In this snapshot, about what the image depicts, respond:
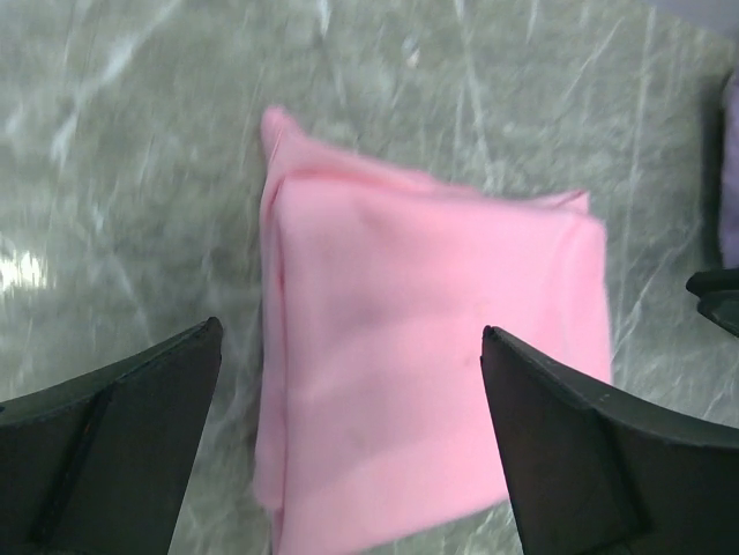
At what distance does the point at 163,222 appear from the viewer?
0.199 meters

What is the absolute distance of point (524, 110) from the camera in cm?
31.7

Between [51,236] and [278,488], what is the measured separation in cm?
14.4

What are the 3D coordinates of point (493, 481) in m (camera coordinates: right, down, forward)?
(0.076, 0.121, 0.270)

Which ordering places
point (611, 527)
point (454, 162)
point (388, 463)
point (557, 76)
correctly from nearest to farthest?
1. point (611, 527)
2. point (388, 463)
3. point (454, 162)
4. point (557, 76)

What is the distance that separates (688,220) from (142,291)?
486 mm

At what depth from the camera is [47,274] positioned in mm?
178

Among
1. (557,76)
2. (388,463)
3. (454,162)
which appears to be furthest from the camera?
(557,76)

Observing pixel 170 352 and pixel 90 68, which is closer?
pixel 170 352

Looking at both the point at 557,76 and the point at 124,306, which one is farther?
the point at 557,76

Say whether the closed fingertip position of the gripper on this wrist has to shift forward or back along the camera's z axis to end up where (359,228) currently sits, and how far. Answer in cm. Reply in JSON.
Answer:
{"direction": "forward", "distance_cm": 7.4}

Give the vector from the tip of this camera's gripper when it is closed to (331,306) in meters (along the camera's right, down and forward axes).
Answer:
(-0.011, -0.005, 0.067)

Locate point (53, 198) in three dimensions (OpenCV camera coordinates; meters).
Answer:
(-0.125, -0.033, 0.178)

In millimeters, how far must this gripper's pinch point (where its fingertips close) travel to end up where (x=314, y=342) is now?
64

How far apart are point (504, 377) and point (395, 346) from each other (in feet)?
0.379

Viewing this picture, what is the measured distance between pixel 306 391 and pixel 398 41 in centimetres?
20.3

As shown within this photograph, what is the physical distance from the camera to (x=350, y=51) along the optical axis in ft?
0.805

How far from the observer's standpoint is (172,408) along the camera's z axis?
0.372 feet

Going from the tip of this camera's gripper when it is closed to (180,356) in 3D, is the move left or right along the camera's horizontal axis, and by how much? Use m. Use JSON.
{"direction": "left", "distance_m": 0.043}

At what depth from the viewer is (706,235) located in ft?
1.509

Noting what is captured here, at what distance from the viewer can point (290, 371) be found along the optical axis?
0.204 meters

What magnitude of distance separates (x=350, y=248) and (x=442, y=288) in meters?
0.062

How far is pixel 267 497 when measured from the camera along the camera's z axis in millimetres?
206

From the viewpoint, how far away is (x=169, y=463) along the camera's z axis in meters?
0.112

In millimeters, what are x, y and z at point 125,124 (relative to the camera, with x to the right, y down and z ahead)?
(-103, -67, 191)

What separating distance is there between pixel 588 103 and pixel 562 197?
8.9 cm

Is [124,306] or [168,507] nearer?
[168,507]
